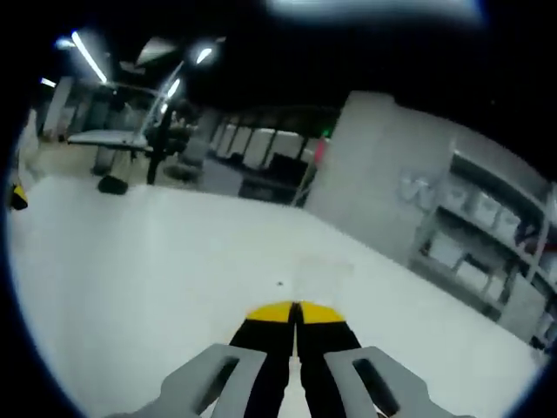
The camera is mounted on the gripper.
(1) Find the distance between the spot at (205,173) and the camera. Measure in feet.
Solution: about 7.6 ft
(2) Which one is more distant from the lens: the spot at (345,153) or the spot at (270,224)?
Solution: the spot at (345,153)
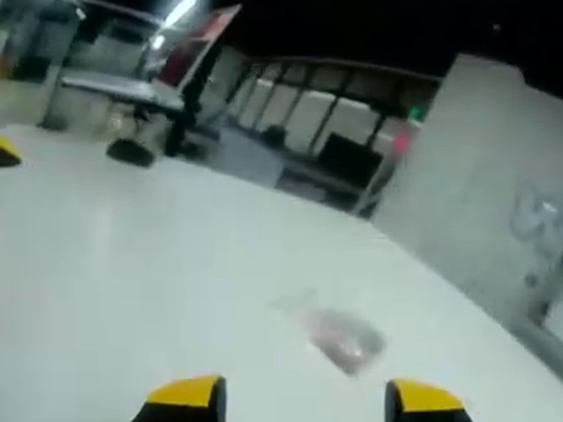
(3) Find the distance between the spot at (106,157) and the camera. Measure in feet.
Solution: about 1.6 ft
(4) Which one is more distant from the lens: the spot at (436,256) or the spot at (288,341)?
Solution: the spot at (436,256)
